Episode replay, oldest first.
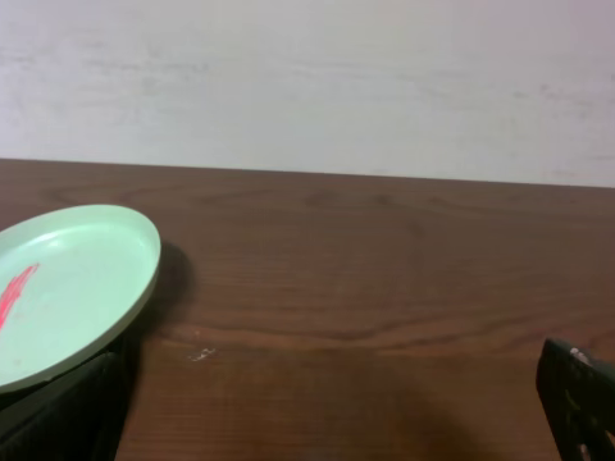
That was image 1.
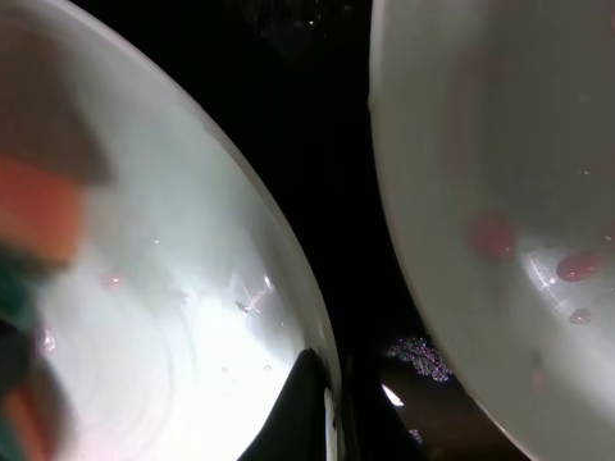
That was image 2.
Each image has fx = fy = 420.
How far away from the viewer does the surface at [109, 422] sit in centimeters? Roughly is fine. roughly 11cm
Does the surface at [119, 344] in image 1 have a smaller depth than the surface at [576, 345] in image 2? nope
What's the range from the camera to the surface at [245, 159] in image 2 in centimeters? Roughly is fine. roughly 8cm
